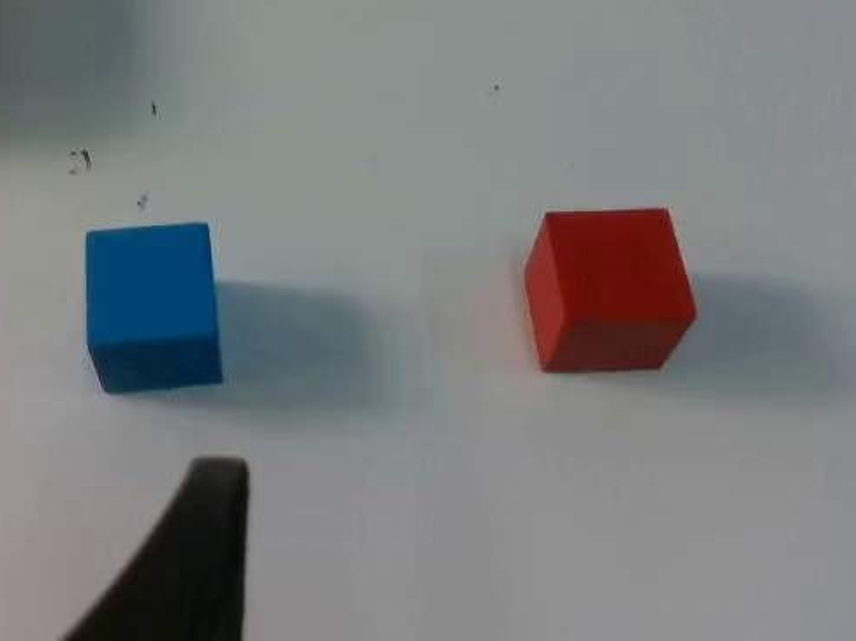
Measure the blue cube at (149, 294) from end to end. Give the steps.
Real size ≈ 6.8 cm
Opposite edges: (145, 226), (156, 389)
Size in pixels = √((156 - 145)² + (389 - 226)²) = 163 px
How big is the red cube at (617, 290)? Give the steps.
Real size ≈ 6.9 cm
Opposite edges: (526, 294), (689, 287)
Size in pixels = √((689 - 526)² + (294 - 287)²) = 163 px
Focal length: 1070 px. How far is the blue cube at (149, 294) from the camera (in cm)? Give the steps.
Depth = focal length × real size / size in pixels = 1070 × 6.8 / 163 = 44.6 cm
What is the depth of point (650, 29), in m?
0.549
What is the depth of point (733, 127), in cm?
51.6
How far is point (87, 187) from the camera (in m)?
0.501
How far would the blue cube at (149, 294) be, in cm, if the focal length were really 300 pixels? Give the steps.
Depth = focal length × real size / size in pixels = 300 × 6.8 / 163 = 12.5 cm
